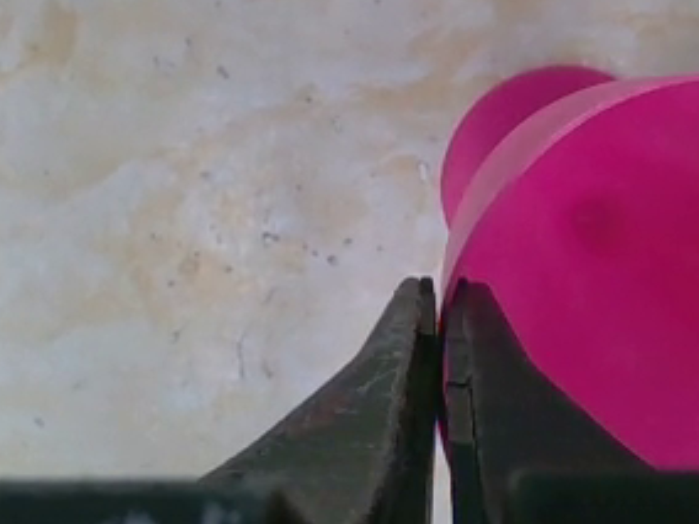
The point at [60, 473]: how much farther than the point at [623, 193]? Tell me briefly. 146mm, approximately.
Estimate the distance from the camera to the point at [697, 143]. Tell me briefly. 160mm from the camera.
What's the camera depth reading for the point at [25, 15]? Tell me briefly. Looks like 296mm.
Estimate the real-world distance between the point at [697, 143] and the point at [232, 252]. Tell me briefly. 175mm
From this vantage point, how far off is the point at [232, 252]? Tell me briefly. Somewhere near 306mm.
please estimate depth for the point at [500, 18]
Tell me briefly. Estimated at 286mm.
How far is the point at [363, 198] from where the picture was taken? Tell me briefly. Close to 300mm.
